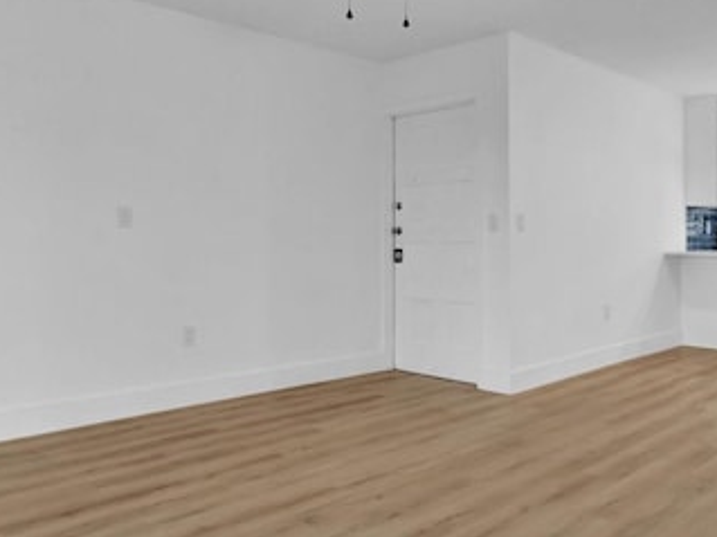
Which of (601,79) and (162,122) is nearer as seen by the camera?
(162,122)

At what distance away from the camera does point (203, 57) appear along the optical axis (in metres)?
4.59

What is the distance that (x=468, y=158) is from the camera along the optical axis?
16.9ft

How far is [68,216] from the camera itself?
13.4 feet

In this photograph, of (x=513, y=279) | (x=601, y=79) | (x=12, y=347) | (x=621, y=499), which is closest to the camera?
(x=621, y=499)

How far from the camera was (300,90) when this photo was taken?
5.13 metres

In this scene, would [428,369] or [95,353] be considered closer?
[95,353]

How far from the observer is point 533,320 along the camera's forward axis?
5.04 meters

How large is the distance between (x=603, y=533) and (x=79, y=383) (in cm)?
303

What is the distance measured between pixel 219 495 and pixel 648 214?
16.4ft

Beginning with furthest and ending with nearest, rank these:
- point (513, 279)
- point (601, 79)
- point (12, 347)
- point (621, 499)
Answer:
1. point (601, 79)
2. point (513, 279)
3. point (12, 347)
4. point (621, 499)

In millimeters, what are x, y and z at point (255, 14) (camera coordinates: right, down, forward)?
(-670, -1685, 4457)

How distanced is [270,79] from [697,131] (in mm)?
4596

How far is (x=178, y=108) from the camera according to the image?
4.50 m

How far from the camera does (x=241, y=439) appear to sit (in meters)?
3.87

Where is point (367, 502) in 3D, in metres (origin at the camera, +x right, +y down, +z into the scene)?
(0.05, 0.99, 2.96)

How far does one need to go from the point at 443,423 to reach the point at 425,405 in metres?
0.44

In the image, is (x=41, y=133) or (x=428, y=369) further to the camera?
(x=428, y=369)

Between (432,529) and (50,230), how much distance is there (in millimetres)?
2744

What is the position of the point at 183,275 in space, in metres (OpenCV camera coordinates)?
(-1.13, 0.03, 4.55)

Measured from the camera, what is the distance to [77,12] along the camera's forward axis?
4058 millimetres

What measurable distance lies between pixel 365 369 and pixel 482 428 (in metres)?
1.71

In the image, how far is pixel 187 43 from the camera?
4.51 meters
